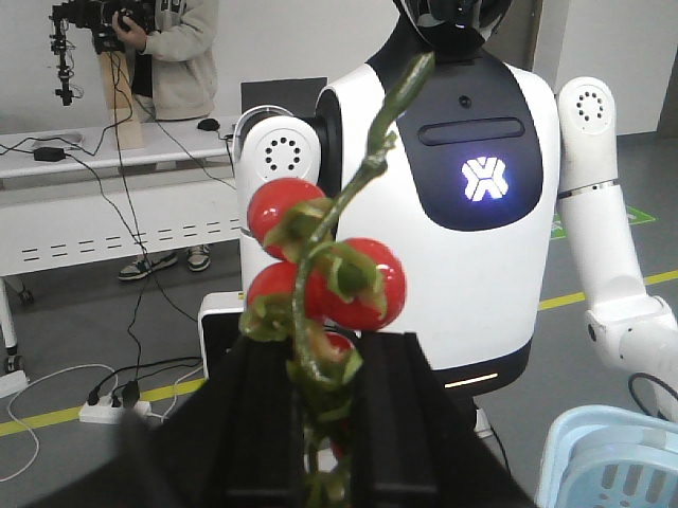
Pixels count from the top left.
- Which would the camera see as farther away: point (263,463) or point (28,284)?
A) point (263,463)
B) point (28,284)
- B) point (28,284)
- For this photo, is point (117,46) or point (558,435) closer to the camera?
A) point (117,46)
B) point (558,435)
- B) point (558,435)
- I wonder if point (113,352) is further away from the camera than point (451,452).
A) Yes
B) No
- A) Yes
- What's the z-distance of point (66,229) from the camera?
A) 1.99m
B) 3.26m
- A) 1.99m
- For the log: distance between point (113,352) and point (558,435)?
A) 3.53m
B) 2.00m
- B) 2.00m
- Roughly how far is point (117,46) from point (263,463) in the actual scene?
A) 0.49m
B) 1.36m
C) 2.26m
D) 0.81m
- C) 2.26m
